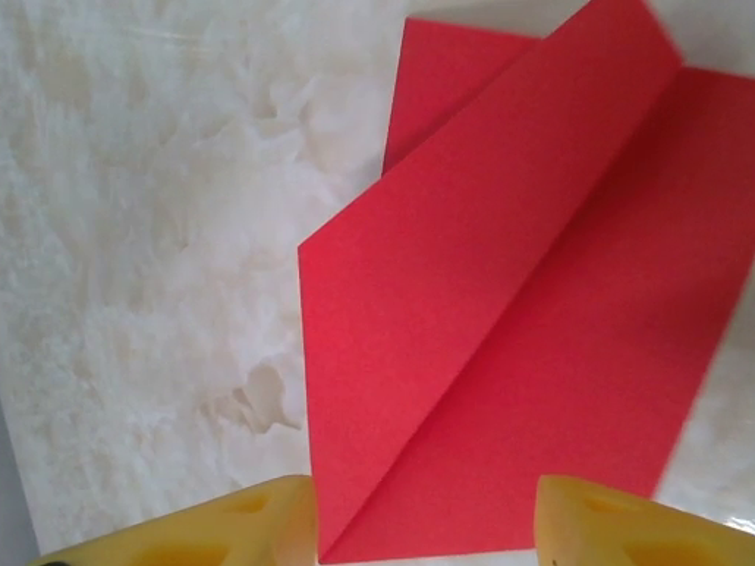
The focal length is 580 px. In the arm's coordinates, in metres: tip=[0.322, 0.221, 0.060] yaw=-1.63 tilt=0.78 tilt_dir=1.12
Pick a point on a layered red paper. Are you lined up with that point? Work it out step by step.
Layered red paper: at (519, 301)
Going straight down, the gripper lands at: (575, 411)
Offset right in the picture ≈ -0.014 m
Offset up in the picture ≈ 0.024 m
Picture right, in the arm's axes = (cos(yaw), sin(yaw)) = (cos(-1.63), sin(-1.63)) = (-0.059, -0.998)
Picture up, in the arm's axes = (-sin(yaw), cos(yaw)) = (0.998, -0.059)
Move = offset right × picture right + offset up × picture up = -0.014 × (-0.059, -0.998) + 0.024 × (0.998, -0.059) = (0.025, 0.013) m
New position = tip + move = (0.322, 0.221) + (0.025, 0.013) = (0.347, 0.234) m
Length of the move = √(0.025² + 0.013²) = 0.028 m
Lined up (within 0.02 m)? 0.028 ≥ 0.02, so no
